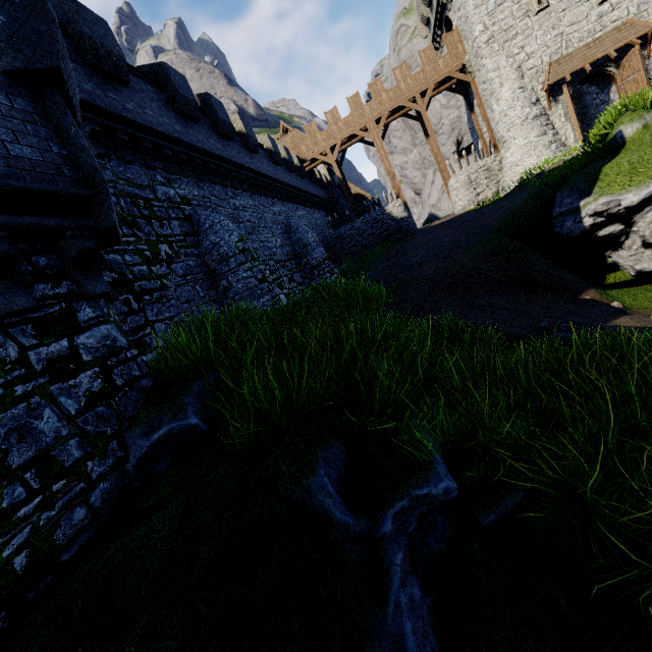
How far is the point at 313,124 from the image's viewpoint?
27.8 m

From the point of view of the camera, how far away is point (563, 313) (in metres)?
8.84

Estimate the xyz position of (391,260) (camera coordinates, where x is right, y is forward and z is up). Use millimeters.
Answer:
(3937, 19531, 3937)

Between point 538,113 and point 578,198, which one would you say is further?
point 538,113

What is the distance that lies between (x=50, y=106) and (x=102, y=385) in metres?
3.78

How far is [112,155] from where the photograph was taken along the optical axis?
9.77 meters

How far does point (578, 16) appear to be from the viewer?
65.3ft

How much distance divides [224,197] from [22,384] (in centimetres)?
1372

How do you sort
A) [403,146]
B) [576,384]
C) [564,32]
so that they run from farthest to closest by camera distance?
1. [403,146]
2. [564,32]
3. [576,384]

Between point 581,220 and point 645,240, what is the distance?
6.38 feet

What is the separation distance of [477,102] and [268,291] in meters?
24.3

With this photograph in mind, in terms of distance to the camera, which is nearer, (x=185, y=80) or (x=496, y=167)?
(x=185, y=80)

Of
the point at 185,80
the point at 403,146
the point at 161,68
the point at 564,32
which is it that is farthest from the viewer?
the point at 403,146

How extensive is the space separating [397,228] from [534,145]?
10.5 metres

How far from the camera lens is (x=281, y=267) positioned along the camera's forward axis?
18422 mm

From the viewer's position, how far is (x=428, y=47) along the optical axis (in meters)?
24.5

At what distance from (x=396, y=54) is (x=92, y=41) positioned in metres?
59.1

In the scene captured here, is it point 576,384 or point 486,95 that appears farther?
point 486,95

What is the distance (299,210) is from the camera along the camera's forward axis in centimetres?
2602

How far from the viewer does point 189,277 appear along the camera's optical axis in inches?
430

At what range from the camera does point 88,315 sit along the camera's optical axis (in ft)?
14.3

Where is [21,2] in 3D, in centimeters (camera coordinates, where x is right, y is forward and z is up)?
(-381, 408, 405)

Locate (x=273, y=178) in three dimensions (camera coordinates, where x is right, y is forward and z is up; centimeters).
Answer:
(-344, 2139, 966)
